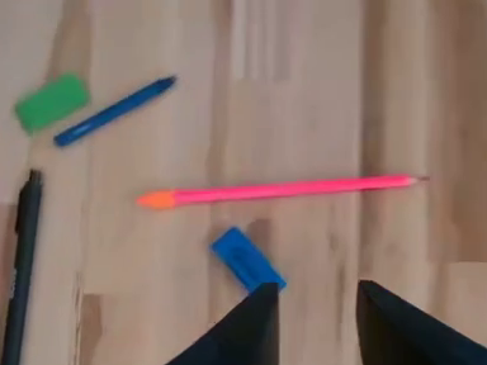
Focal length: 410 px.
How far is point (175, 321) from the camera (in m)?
0.262
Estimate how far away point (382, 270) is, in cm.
26.4
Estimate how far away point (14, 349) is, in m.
0.257
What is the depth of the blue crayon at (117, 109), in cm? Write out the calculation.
Physical span ≈ 8.9 cm
Edges: (56, 144), (175, 78)
Apparent span = sqrt((175 - 56)^2 + (144 - 78)^2) = 136 px
Distance from the camera = focal length * physical span / apparent span = 410 * 8.9 / 136 = 26.8 cm
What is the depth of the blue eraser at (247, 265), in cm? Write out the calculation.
Physical span ≈ 2.4 cm
Edges: (234, 277), (263, 252)
Apparent span = sqrt((263 - 234)^2 + (277 - 252)^2) = 38 px
Distance from the camera = focal length * physical span / apparent span = 410 * 2.4 / 38 = 25.9 cm
